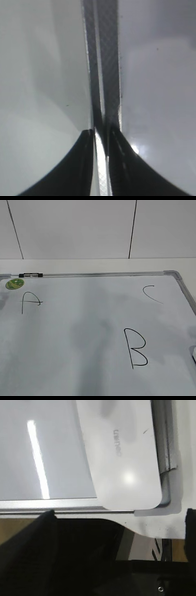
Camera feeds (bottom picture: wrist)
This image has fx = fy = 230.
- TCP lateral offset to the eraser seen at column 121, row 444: Right 0.3 cm.
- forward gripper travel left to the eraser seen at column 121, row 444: 9.2 cm.
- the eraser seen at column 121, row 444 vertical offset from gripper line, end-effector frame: Up 1.8 cm.
